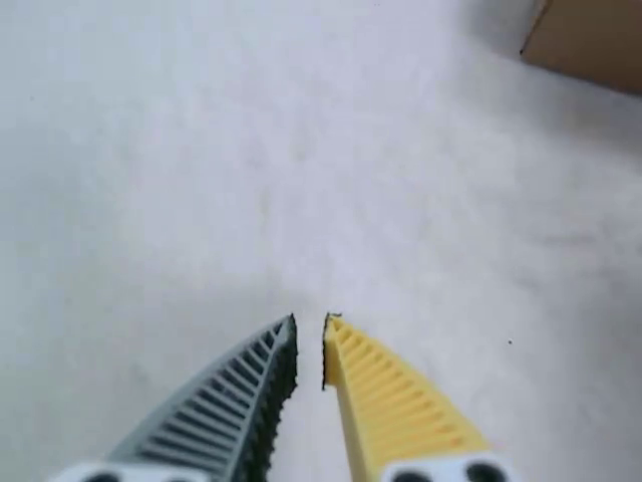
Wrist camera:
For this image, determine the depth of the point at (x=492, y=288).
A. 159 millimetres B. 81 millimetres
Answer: A
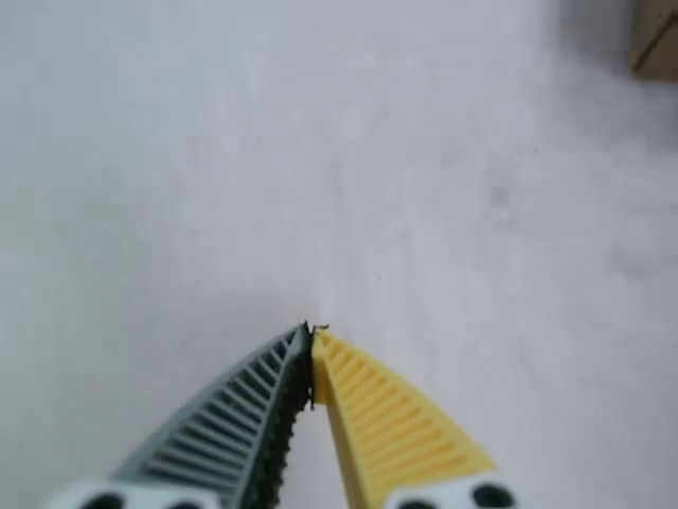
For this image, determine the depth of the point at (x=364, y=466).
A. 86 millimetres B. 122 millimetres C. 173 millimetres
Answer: A
